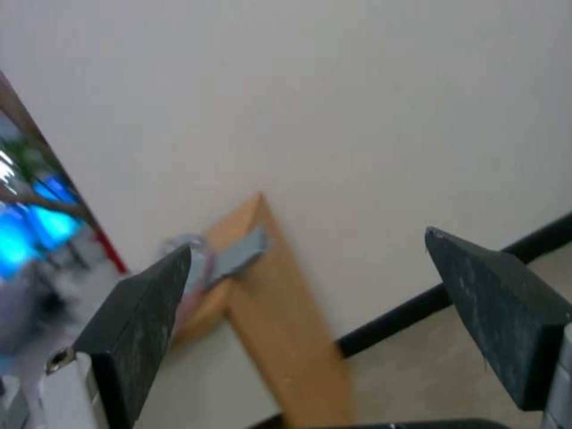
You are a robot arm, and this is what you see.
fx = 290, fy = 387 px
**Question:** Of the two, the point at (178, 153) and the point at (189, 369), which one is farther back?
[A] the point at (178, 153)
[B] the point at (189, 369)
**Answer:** A

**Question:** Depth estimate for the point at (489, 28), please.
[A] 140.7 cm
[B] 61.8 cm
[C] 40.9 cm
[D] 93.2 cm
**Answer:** B

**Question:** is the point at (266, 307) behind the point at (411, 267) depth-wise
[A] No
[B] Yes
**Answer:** A

